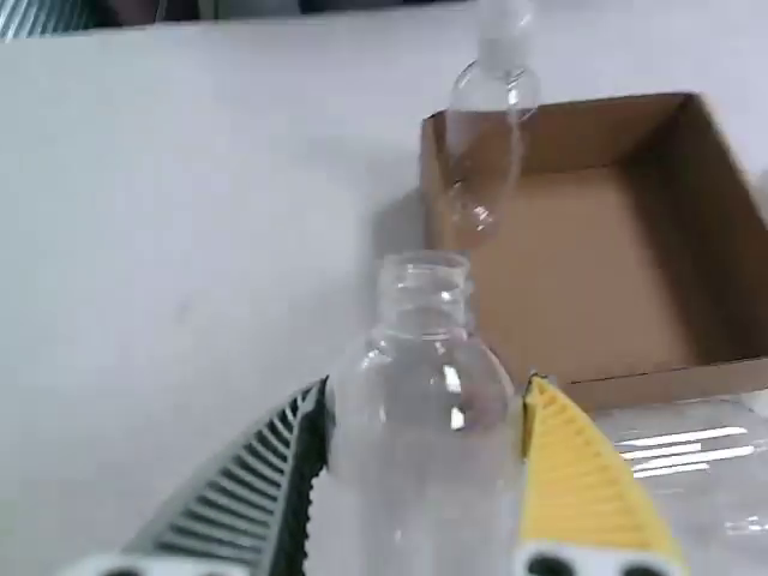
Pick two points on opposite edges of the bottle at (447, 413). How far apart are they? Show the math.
True size: about 3.8 cm
Edges: (329, 413), (521, 413)
Size in pixels = 521 - 329 = 192 px
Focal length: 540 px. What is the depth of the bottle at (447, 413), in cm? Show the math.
Depth = focal length * true size / size in pixels = 540 * 3.8 / 192 = 10.7 cm
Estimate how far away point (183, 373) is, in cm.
27.8
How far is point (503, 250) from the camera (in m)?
0.307
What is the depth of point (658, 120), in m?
0.306
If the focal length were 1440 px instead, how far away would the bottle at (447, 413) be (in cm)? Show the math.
Depth = focal length * true size / size in pixels = 1440 * 3.8 / 192 = 28.5 cm
